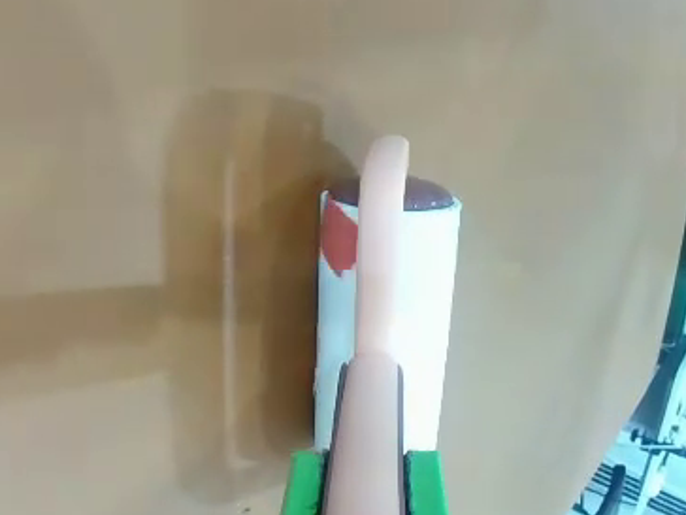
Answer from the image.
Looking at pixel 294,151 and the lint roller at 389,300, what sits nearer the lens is the lint roller at 389,300.
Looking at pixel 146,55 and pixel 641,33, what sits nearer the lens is pixel 146,55.
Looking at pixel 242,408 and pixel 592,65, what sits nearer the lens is pixel 242,408.
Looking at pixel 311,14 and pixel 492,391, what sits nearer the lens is pixel 311,14.
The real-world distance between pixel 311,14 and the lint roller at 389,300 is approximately 9.2 cm.
